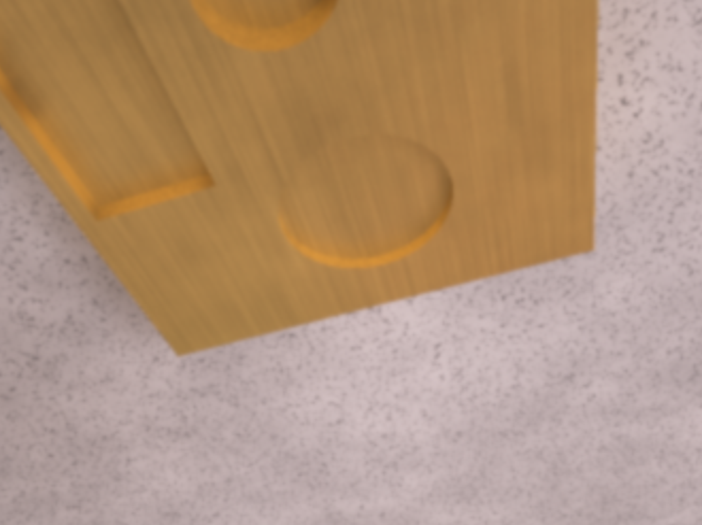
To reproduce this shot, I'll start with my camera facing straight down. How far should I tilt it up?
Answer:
47°
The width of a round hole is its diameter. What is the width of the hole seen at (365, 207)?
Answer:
5 cm
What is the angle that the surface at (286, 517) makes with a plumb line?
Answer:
90°
